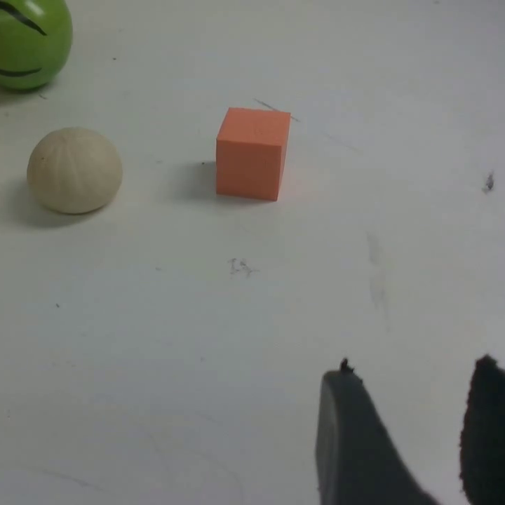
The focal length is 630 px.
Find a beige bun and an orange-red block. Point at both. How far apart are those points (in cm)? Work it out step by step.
Beige bun: pixel (73, 170), depth ≈ 32.6 cm
Orange-red block: pixel (252, 155), depth ≈ 33.1 cm
Difference in the image plane ≈ 9.3 cm
Depth difference = 33.1 − 32.6 = 0.5 cm
Straight-line distance = √(difference in the image plane² + depth difference²) = √(9.3² + 0.5²) = 9.3 cm
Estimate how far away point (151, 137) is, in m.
0.401
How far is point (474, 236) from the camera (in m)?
0.319
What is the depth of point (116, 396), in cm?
26.0
